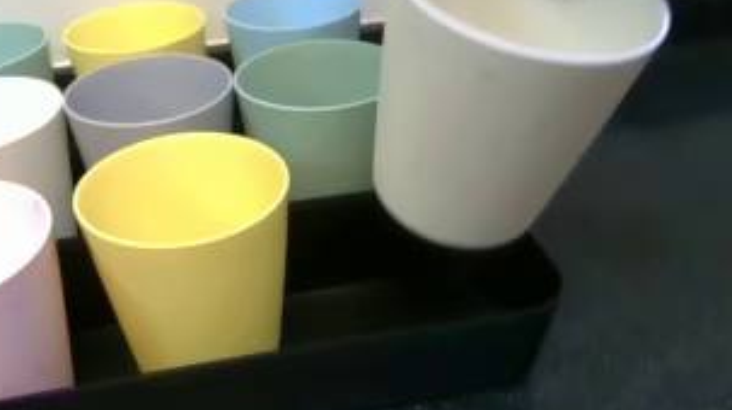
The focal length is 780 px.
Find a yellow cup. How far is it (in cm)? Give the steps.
Location: (184, 196)
Edge pixels: (172, 137), (211, 360)
Span in the image = sqrt((211 - 172)^2 + (360 - 137)^2) = 226 px
True span: about 8.8 cm
Depth = focal length * true span / span in the image = 780 * 8.8 / 226 = 30.4 cm
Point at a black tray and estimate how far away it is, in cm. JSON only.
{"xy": [409, 290], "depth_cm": 35.6}
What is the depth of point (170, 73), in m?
0.389
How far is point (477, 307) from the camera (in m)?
0.340
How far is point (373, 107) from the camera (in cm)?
33.5
